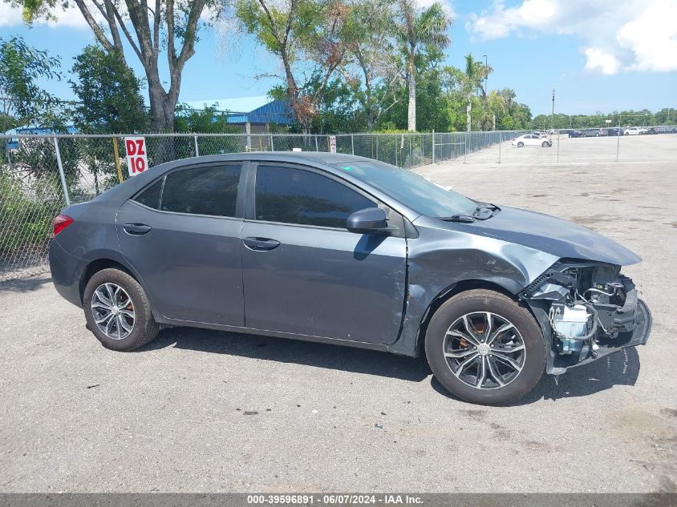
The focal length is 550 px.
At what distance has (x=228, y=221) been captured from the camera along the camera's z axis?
14.5 feet

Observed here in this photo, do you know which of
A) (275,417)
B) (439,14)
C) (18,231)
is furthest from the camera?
(439,14)

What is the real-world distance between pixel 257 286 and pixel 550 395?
2.29m

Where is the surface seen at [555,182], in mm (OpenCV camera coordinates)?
(7661, -2520, 19400)

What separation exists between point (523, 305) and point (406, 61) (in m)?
38.1

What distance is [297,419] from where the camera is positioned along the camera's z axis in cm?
368

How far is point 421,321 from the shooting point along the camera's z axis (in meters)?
3.86

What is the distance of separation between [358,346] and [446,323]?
2.32 feet

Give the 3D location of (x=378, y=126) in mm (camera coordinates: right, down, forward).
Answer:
(2744, -8754, 37967)

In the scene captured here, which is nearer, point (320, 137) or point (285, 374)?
point (285, 374)

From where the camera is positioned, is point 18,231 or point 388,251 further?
point 18,231

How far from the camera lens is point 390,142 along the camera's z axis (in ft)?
90.8

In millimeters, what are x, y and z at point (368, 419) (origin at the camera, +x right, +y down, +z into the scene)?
(200, 1103, 3650)

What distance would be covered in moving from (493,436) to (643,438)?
884mm

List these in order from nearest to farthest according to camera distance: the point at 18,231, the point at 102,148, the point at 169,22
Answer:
the point at 18,231 < the point at 102,148 < the point at 169,22

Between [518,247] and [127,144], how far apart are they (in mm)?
7333

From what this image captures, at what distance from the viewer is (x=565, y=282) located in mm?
3602

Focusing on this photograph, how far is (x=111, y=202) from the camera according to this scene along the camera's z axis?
490 cm

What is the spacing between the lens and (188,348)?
4.99 metres

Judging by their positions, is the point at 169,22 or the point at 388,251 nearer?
the point at 388,251

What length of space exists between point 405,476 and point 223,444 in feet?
3.72

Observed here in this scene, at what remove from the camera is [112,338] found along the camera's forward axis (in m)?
4.87

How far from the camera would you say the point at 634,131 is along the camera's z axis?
72.9 metres
